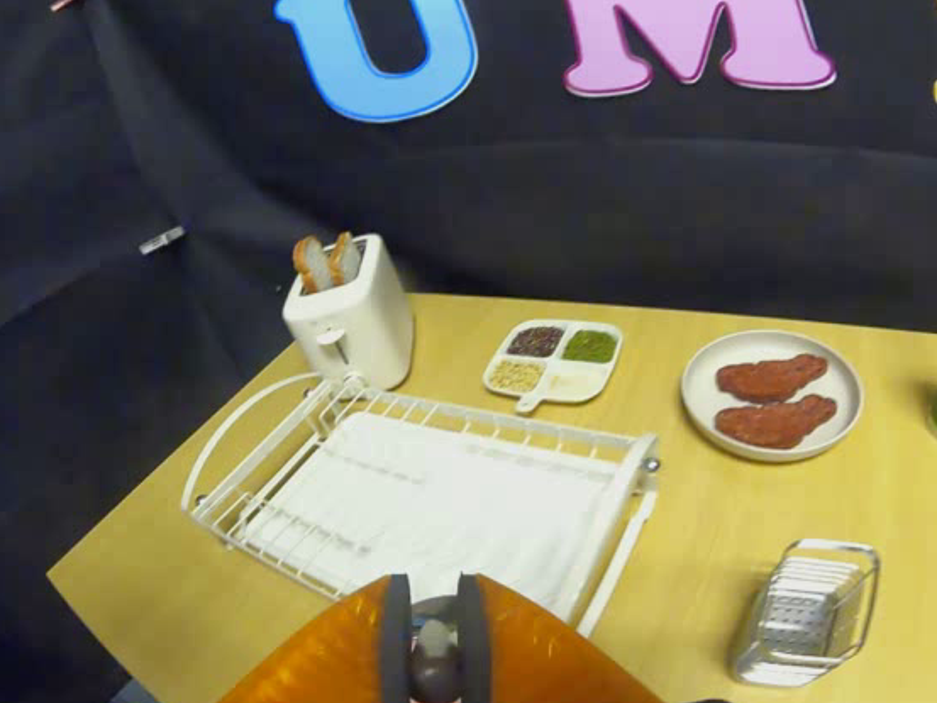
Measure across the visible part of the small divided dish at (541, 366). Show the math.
Real span ≈ 17.7 cm
Edges: (481, 377), (620, 347)
Span in pixels = √((620 - 481)² + (377 - 347)²) = 142 px
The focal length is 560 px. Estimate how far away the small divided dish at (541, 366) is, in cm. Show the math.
Distance = focal length × real span / span in pixels = 560 × 17.7 / 142 = 69.8 cm
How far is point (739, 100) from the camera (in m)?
0.545
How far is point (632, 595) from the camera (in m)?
0.389
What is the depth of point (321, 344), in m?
0.663
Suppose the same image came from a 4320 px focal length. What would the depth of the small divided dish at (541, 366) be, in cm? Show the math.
Distance = focal length × real span / span in pixels = 4320 × 17.7 / 142 = 538.5 cm
